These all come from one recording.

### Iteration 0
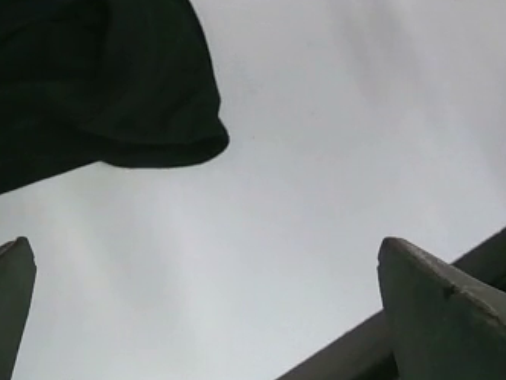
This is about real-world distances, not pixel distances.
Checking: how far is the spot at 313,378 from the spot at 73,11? About 249 mm, straight-line.
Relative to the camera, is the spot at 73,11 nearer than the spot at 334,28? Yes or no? yes
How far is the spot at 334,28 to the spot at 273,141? Somewhere around 93 mm.

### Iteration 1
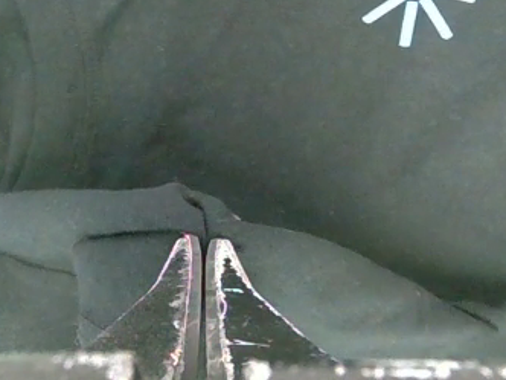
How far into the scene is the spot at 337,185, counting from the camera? Looks like 272 mm.
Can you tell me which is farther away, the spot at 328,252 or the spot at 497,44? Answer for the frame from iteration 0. The spot at 497,44 is further.

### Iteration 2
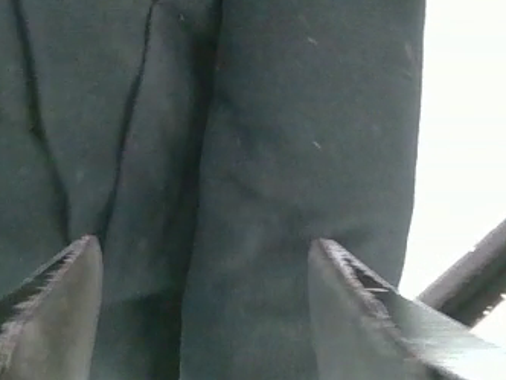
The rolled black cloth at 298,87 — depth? Maybe 164 mm.
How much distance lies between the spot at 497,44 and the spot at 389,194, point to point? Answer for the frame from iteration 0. Somewhere around 157 mm.
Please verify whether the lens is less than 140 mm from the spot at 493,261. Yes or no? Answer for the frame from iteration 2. no
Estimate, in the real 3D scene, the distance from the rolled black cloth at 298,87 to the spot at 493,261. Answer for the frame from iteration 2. 213 mm or so.
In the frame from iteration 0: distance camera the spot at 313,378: Its depth is about 363 mm.
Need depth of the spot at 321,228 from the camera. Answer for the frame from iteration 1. About 275 mm.
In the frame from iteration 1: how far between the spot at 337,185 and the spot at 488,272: Somewhere around 80 mm.
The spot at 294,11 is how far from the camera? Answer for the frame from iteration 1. 265 mm or so.
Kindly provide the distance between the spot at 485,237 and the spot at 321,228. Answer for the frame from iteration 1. Best guess: 74 mm.
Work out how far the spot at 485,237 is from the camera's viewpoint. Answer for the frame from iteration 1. Approximately 275 mm.
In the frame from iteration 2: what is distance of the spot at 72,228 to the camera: It's roughly 169 mm from the lens.
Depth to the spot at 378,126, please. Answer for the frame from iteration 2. Around 171 mm.
